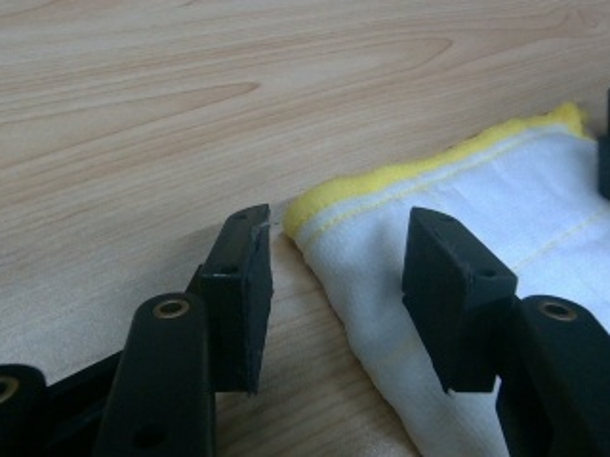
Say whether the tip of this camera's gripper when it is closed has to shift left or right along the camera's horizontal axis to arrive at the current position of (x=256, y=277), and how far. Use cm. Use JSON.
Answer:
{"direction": "left", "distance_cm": 1.8}

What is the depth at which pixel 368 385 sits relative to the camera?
10.2 cm

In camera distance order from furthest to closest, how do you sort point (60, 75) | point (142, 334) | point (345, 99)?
point (345, 99) → point (60, 75) → point (142, 334)

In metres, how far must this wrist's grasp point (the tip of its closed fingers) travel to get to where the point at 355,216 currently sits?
0.01

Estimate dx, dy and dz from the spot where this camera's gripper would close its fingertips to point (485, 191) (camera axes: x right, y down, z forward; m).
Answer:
(0.047, -0.014, 0.017)

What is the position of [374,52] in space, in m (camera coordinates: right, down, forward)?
(0.029, -0.073, 0.170)

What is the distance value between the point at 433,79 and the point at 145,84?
11.2 centimetres

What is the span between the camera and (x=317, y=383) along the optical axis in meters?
0.10

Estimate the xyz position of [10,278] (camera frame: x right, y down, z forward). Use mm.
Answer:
(-69, 12, 96)

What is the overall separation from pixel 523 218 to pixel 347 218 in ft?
0.19

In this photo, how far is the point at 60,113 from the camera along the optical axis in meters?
0.12

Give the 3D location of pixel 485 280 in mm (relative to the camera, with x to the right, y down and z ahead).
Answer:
(30, 9, 69)

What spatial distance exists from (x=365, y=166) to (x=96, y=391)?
10.2cm

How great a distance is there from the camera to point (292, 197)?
4.93 inches

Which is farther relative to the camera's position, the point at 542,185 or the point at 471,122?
the point at 471,122

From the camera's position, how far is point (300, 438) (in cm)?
9.3

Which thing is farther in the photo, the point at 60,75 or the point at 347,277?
the point at 60,75

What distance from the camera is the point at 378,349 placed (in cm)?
9.0

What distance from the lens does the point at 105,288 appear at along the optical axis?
0.10m

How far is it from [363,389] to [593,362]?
2.23 inches

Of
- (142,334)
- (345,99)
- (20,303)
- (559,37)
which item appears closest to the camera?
(142,334)

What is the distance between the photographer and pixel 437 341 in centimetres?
8.0

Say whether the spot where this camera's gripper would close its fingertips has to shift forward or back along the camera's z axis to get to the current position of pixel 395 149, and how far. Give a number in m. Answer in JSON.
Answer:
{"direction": "forward", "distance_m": 0.033}

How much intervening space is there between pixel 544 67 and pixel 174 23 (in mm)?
166

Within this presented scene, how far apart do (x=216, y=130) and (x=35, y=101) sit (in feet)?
0.17

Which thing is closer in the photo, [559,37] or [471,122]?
[471,122]

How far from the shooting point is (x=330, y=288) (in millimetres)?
100
